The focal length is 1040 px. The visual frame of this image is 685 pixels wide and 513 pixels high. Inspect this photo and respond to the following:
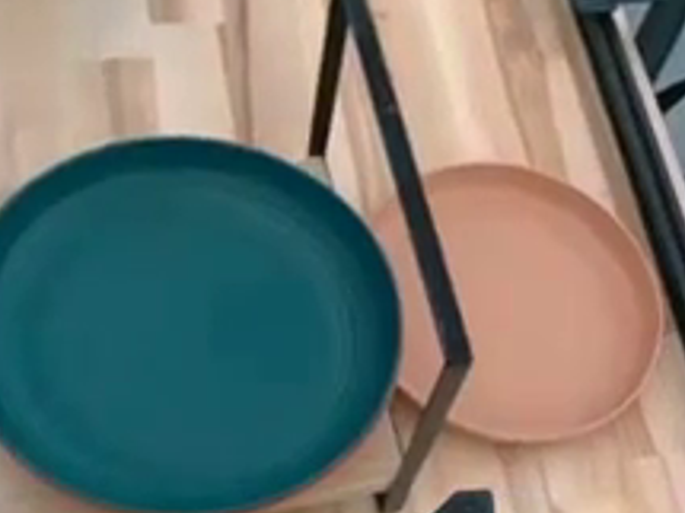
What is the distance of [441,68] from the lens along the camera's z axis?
2.350 feet

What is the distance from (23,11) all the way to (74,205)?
0.764 ft

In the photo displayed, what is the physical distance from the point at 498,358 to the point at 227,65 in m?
0.259

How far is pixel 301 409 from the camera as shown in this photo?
479 mm

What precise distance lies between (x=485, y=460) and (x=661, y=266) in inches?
7.29

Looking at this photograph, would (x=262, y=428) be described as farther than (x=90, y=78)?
No

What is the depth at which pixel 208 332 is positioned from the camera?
495mm

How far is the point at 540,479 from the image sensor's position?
55.9 cm

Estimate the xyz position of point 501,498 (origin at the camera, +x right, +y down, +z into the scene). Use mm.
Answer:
(87, 132, 550)

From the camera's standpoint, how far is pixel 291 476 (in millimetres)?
460

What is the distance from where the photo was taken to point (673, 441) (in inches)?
22.91

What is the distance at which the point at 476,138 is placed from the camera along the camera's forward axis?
68.7cm

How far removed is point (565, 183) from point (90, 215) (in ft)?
0.961

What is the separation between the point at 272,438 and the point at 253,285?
0.252 ft

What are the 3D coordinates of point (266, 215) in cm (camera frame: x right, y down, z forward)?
(-3.5, -1.9, 52.1)

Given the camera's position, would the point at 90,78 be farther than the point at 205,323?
Yes

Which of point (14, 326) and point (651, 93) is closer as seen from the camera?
point (14, 326)

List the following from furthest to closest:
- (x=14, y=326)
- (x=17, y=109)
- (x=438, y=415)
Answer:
(x=17, y=109)
(x=14, y=326)
(x=438, y=415)

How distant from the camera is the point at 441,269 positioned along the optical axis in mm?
409

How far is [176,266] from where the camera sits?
1.668 feet

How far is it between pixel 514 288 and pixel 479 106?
0.468 ft

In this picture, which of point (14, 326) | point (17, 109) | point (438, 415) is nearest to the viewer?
point (438, 415)

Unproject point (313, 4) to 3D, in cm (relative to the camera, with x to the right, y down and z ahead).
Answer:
(-1.6, -16.9, 73.4)
